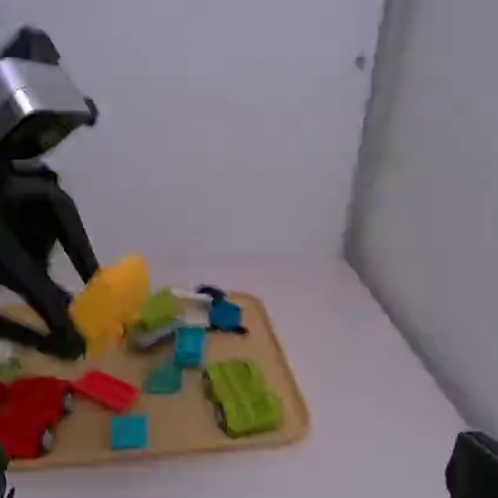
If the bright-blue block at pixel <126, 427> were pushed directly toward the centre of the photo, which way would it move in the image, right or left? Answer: right
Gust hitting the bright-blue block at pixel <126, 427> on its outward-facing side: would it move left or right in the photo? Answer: right
